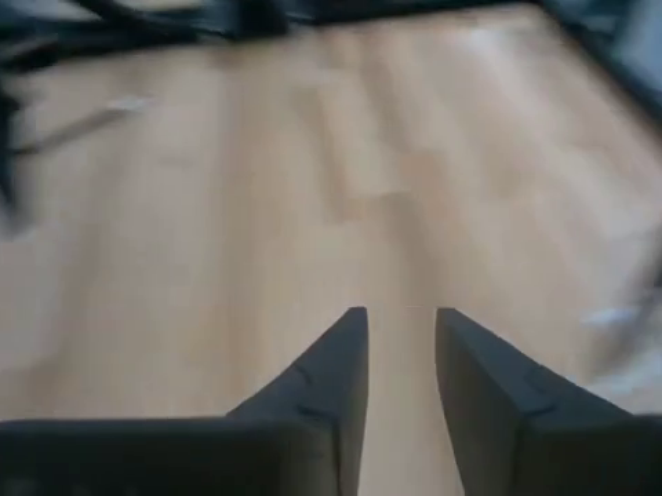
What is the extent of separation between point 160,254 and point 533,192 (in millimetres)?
302

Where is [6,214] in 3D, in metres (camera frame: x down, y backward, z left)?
(-0.018, -0.257, 0.176)

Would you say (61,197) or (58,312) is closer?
(58,312)

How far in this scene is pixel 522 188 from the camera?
0.366 meters

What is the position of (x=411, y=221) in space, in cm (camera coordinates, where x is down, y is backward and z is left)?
(-2.1, -35.3, -6.5)

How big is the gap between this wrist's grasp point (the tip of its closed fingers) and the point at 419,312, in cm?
20.4

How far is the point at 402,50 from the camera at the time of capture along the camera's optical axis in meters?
0.498

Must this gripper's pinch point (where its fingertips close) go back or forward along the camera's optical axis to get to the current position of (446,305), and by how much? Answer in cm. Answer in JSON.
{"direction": "forward", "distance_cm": 19.9}

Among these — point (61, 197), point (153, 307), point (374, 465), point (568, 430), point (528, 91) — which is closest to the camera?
point (568, 430)

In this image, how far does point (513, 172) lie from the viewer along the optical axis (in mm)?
376

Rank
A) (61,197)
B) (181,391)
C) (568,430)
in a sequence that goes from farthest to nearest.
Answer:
(61,197) > (181,391) > (568,430)

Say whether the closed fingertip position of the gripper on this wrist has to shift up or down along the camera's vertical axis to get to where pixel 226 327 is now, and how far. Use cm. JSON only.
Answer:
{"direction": "down", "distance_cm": 3.4}

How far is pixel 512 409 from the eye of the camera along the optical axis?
6.4 centimetres

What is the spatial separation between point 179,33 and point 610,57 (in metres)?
0.482

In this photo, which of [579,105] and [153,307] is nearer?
[153,307]

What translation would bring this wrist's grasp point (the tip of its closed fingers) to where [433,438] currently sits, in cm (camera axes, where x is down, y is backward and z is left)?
(9.2, -14.8, -4.2)

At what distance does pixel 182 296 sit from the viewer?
0.327 metres

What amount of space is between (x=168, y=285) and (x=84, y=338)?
2.46 inches

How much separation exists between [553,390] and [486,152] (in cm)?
36.2

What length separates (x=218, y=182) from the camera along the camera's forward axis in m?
0.393

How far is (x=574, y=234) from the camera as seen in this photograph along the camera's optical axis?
33.4 cm

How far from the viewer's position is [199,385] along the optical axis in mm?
287

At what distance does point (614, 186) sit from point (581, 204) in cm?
4.0

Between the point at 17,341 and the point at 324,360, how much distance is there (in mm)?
321

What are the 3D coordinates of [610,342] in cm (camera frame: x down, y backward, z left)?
(6.2, -28.1, -18.4)

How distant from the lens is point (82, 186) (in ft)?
1.317

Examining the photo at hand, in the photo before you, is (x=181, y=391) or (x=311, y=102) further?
(x=311, y=102)
